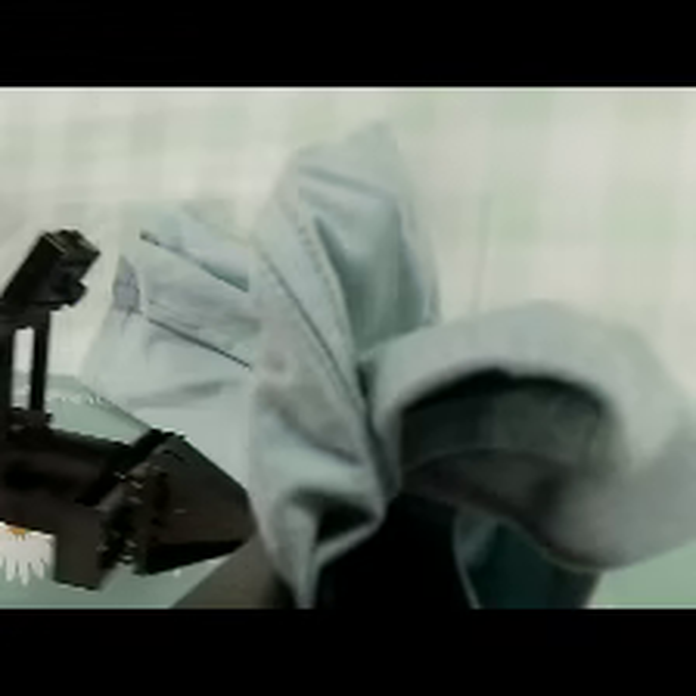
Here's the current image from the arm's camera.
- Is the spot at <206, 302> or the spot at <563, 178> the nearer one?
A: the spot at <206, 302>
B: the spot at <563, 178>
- B
